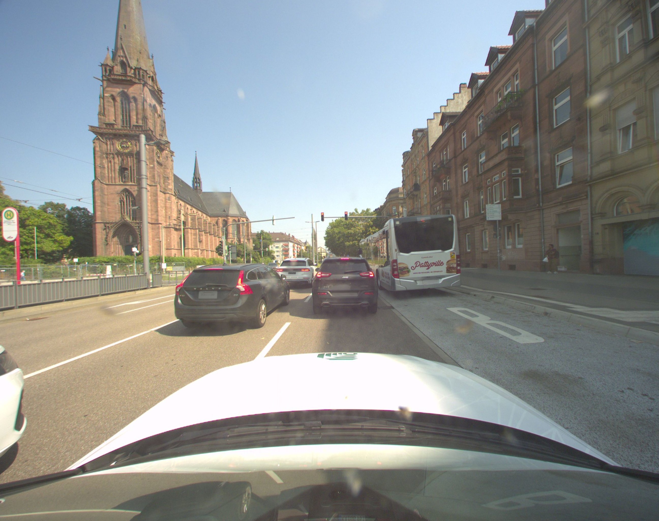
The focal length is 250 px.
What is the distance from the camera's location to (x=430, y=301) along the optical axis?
27.2 ft

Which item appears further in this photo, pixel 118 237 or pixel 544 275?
pixel 118 237

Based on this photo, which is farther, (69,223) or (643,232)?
(69,223)

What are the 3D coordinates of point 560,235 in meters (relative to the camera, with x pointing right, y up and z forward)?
(13.94, 1.41, 15.19)

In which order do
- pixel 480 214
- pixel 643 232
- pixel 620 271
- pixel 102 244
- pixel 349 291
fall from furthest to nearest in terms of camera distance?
pixel 102 244 → pixel 480 214 → pixel 620 271 → pixel 643 232 → pixel 349 291

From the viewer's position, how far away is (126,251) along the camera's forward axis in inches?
2299

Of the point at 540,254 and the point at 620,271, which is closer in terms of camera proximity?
the point at 620,271

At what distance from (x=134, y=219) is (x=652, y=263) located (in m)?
78.8

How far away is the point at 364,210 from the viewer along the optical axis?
2726 inches

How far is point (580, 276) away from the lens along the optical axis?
1215 cm

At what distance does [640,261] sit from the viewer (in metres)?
11.6

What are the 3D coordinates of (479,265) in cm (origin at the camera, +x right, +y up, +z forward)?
(1382, -61, 2345)

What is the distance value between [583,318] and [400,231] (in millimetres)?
5155

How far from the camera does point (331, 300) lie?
6.40m

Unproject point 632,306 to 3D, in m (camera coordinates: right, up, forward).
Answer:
(6.88, -1.08, 5.68)

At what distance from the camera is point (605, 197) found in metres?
12.3

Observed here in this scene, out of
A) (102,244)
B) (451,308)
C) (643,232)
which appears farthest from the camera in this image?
(102,244)

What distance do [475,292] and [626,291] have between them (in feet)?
14.6

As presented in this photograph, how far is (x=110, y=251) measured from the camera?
55800 millimetres

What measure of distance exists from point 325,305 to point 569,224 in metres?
16.1

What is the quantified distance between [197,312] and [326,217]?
19.7 meters

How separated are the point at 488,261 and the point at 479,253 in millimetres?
1731

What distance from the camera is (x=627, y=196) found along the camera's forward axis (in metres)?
11.7
